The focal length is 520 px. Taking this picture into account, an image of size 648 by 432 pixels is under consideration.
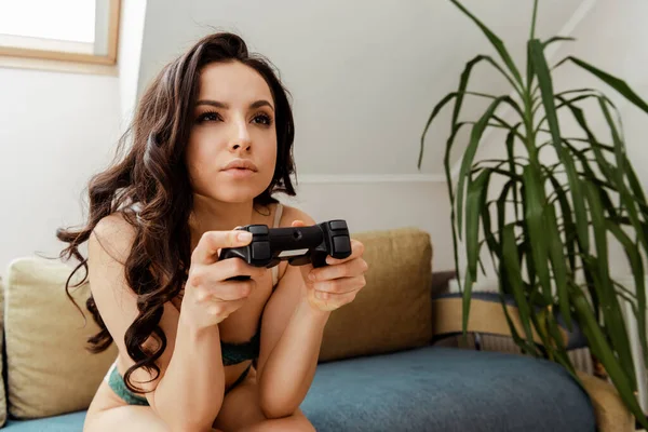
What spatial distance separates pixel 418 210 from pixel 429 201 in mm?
75

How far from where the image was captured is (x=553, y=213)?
1361mm

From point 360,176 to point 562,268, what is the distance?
1082 mm

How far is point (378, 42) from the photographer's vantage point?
1.87m

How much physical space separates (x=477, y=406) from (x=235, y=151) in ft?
2.85

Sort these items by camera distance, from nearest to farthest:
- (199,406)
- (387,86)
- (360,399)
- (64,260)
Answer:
(199,406) → (360,399) → (64,260) → (387,86)

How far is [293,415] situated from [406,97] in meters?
1.47

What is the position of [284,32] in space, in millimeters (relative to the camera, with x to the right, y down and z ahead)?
(-131, -610, 1732)

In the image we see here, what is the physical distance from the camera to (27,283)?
54.4 inches

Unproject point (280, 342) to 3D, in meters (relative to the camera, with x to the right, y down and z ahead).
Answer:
(-0.08, 0.23, 0.93)

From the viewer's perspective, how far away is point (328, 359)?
173 cm

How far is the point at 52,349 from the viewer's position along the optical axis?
4.49 ft

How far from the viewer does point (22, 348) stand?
135cm

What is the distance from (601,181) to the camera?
4.95 feet

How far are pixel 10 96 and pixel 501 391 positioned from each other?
5.74ft

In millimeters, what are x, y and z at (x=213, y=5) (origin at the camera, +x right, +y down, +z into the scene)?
(-339, -643, 1593)

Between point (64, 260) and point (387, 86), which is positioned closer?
point (64, 260)

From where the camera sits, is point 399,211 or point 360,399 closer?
point 360,399

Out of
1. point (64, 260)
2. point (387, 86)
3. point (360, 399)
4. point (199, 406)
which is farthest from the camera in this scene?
point (387, 86)

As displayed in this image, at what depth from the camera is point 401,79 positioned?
201 cm

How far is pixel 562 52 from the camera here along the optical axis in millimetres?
2104

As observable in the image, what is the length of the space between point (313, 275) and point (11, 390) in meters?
1.04

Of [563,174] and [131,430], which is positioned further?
[563,174]
